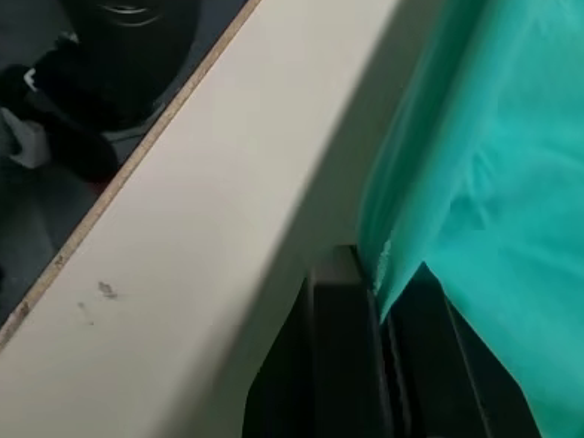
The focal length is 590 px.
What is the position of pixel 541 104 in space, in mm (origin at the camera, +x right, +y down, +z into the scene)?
(54, -25, 124)

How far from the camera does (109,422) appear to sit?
0.319 ft

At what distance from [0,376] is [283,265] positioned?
0.051 meters

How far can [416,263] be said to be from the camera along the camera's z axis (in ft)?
0.266

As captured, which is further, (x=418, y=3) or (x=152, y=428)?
(x=418, y=3)

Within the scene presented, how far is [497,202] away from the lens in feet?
0.361

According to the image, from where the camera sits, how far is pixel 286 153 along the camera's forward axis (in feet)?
0.382

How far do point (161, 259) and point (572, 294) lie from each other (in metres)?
0.078

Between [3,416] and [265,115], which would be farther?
[265,115]

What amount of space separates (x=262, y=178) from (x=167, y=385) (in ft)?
0.137

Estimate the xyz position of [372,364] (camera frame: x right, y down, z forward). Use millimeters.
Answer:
(9, 17, 66)

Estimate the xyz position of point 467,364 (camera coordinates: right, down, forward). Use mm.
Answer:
(20, 17, 68)

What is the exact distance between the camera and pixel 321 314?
0.236 feet

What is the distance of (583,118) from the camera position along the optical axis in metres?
0.128

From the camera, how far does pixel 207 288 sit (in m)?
0.107

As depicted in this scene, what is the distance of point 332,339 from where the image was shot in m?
0.069

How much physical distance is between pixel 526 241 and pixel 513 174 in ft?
0.044

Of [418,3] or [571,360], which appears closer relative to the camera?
[571,360]

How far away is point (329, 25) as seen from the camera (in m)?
0.125
